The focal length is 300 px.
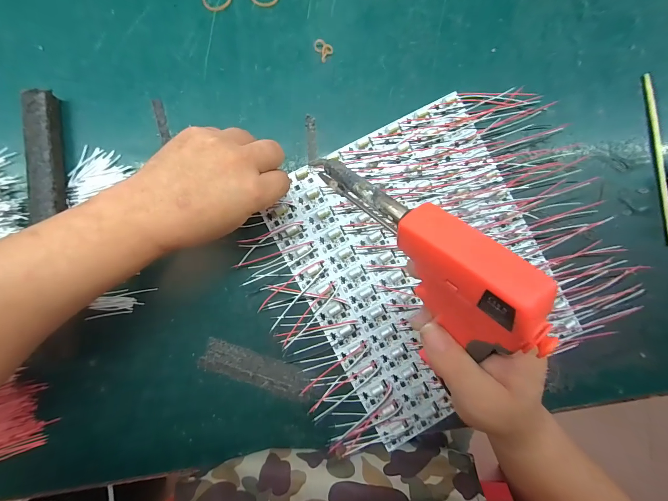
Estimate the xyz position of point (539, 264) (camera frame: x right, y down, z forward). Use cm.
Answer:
(21.8, 1.5, 32.0)

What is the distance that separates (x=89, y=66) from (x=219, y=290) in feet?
0.81

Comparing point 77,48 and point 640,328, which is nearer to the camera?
point 77,48

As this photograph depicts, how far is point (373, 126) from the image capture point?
31.1 cm

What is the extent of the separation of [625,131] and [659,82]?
76 millimetres

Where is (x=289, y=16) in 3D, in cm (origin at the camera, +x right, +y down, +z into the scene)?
(-4.6, -24.1, 31.0)

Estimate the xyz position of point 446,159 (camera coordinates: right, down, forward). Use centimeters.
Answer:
(11.9, -9.7, 32.0)

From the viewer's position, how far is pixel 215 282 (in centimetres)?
29.4

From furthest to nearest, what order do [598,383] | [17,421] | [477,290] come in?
[598,383] → [17,421] → [477,290]

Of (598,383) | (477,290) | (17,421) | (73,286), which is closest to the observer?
(477,290)

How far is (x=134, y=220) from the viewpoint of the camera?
20.0 centimetres

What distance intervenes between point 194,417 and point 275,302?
5.22 inches

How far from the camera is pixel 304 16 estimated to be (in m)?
0.31

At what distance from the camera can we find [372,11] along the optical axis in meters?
0.32

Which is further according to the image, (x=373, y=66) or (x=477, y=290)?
(x=373, y=66)

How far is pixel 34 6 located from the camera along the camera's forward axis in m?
0.29

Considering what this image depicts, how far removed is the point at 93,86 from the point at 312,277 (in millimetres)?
277

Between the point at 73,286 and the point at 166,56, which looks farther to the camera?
the point at 166,56

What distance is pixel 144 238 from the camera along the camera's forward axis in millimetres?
203

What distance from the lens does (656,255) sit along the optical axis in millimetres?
342

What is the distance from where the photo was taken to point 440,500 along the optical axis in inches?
9.67

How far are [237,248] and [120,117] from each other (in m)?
0.17

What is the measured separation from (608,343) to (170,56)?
0.55m
